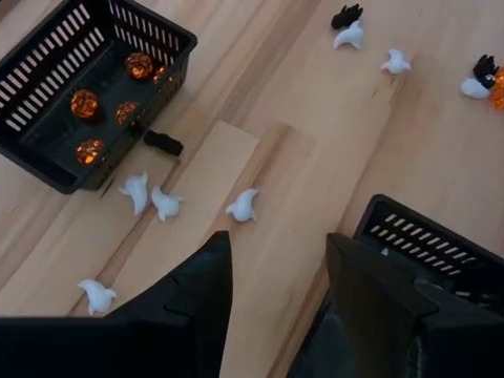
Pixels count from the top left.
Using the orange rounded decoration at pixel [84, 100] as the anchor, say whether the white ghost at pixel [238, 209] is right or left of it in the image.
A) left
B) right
B
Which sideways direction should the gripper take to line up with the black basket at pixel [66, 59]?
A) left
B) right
A
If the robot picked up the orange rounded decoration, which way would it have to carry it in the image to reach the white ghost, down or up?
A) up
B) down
B
